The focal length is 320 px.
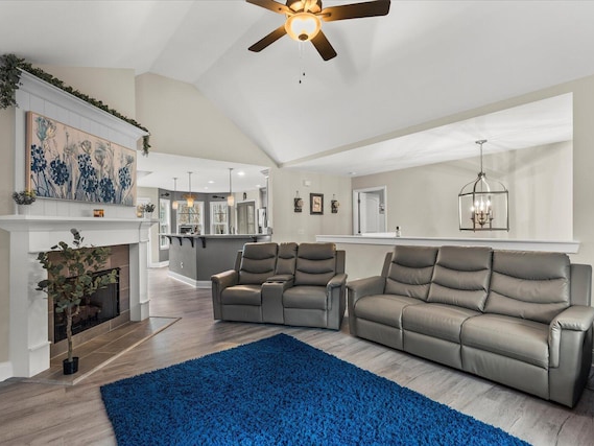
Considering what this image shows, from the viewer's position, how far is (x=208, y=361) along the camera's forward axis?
2905 mm

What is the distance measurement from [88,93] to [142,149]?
48.8 inches

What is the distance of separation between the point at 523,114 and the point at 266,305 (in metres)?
3.69

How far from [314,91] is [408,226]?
3.79 metres

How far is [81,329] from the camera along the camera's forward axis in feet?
11.2

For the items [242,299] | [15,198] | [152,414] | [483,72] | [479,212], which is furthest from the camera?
[479,212]

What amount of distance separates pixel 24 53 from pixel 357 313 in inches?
155

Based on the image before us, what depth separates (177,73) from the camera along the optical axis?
4900mm

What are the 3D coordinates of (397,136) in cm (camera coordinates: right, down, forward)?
(141, -122, 454)

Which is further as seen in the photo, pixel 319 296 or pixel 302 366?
pixel 319 296

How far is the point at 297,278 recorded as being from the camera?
4.28 meters

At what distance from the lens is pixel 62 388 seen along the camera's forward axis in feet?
8.16

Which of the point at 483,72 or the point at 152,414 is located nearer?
the point at 152,414

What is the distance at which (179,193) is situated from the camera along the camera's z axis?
34.9ft

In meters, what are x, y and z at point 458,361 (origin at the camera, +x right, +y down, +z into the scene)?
(1.33, 1.15, 2.67)

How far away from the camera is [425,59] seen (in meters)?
3.36

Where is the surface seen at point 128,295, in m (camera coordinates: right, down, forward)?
(-2.21, 0.95, 4.15)

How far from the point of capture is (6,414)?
2.15 m

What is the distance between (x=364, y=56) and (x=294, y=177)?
3494mm

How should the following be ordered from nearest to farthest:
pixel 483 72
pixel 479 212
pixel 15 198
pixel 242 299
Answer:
1. pixel 15 198
2. pixel 483 72
3. pixel 242 299
4. pixel 479 212

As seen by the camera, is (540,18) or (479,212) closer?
(540,18)

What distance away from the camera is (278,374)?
265cm

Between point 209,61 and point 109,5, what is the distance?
6.61 feet
